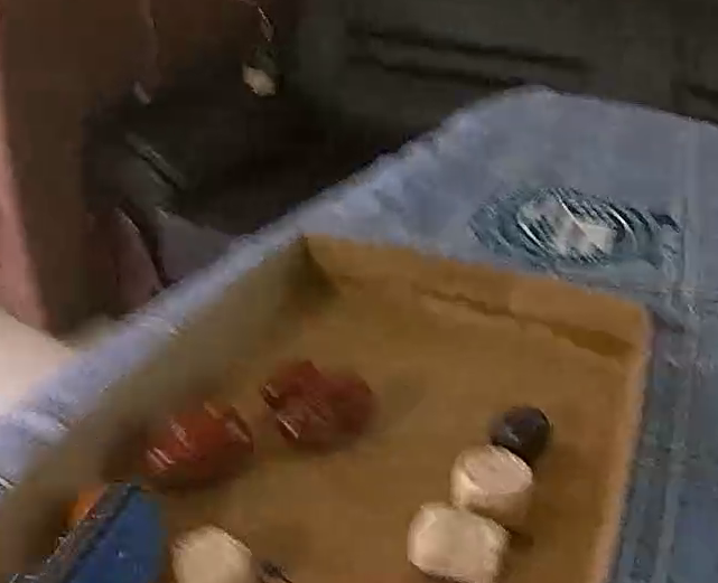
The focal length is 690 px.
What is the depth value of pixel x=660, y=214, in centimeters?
50.2

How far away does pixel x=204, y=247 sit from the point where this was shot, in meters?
1.332

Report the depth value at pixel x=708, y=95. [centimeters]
122.1

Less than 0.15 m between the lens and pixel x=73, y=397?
Nope

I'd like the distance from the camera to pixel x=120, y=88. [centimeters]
148.0

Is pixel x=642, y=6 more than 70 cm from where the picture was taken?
Yep

